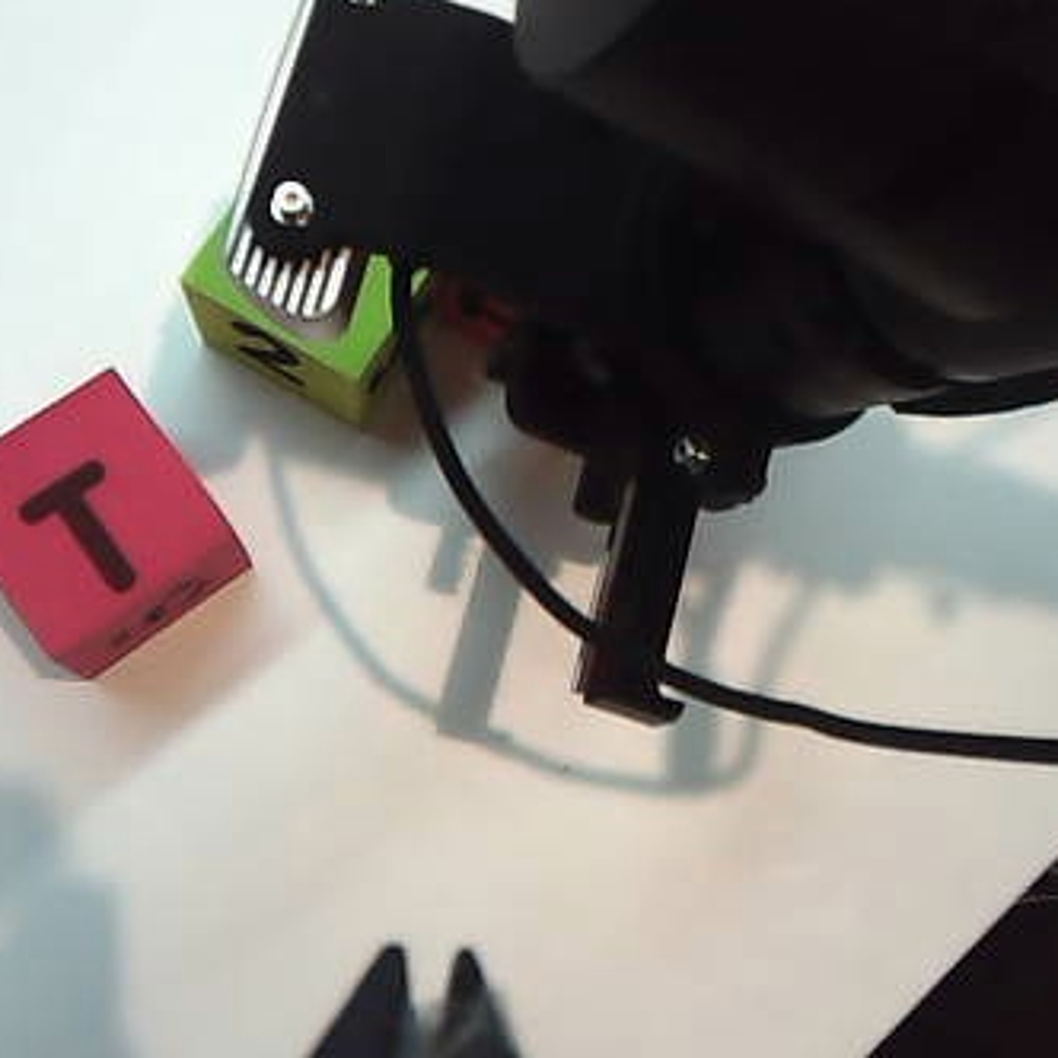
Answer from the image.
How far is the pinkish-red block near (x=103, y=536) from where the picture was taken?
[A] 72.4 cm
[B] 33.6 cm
[B] 33.6 cm

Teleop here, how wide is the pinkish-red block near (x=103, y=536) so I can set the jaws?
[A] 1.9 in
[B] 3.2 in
[A] 1.9 in

